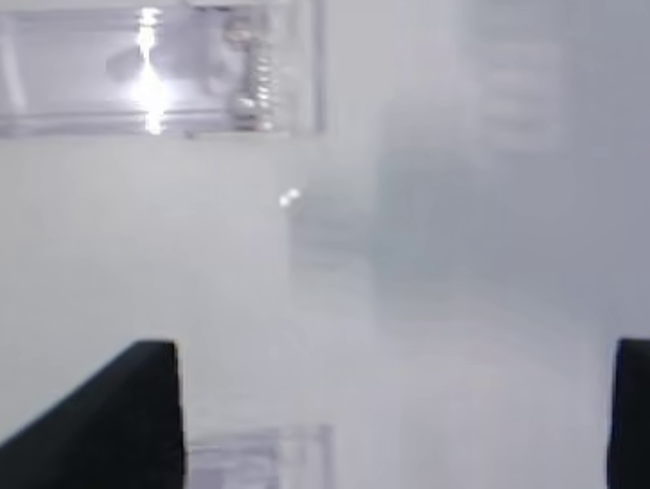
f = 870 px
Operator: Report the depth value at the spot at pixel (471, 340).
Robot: It's about 25.0cm away.
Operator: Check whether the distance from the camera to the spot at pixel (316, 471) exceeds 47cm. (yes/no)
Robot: no
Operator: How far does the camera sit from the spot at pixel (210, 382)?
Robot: Around 25.7cm.
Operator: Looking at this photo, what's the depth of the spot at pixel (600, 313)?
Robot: It's about 24.6cm away.
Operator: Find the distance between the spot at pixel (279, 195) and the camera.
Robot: That's 24.5cm.
